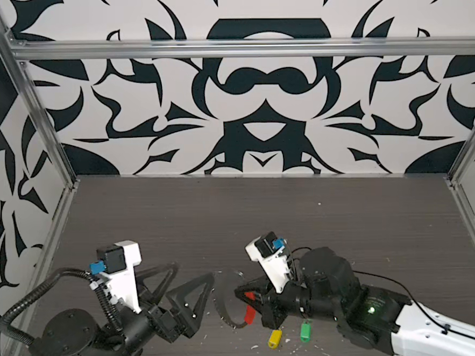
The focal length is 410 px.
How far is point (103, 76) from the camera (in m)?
1.02
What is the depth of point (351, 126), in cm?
114.7
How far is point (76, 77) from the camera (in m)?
1.02
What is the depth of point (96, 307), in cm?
49.6
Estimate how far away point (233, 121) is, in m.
1.13
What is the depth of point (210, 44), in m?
0.97
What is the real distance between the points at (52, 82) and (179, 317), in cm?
80.6
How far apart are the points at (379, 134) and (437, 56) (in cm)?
24.3
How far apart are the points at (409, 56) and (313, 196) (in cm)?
45.2
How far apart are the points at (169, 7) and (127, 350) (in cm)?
73.5
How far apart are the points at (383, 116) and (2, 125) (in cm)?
96.5
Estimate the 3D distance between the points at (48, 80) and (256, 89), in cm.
52.8
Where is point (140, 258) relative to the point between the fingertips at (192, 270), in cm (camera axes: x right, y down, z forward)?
-5.8, -2.5, -7.9
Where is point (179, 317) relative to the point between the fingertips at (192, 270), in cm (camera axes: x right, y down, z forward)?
-0.5, 4.8, -9.3
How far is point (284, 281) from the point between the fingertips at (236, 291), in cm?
11.1
